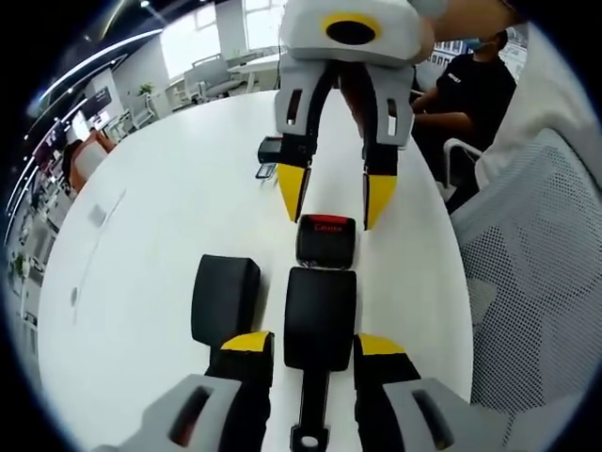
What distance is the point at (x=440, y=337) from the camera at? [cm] 13.3 cm
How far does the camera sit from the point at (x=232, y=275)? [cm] 14.0 cm
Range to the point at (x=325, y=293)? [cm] 13.0 cm
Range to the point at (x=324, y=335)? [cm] 11.7 cm
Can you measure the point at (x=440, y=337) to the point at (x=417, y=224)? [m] 0.121 m
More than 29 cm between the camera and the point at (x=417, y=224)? nope
